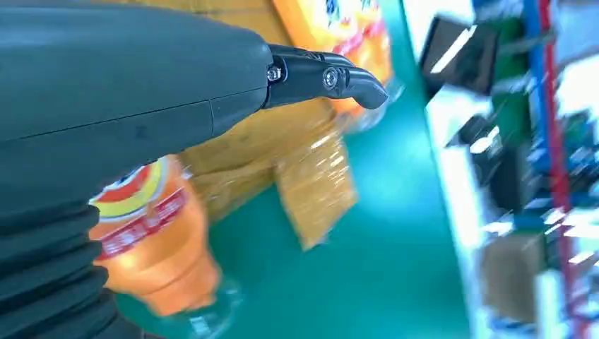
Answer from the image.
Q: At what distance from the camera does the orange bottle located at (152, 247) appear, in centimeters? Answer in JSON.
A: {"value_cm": 17.3}
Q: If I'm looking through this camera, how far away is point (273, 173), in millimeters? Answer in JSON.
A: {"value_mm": 324}
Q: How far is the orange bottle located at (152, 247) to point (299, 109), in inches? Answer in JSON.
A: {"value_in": 8.8}
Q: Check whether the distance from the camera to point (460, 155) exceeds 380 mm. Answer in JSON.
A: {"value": true}
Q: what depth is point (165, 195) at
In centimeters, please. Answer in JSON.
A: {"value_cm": 18.0}
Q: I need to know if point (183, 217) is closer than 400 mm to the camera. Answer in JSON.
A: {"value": true}
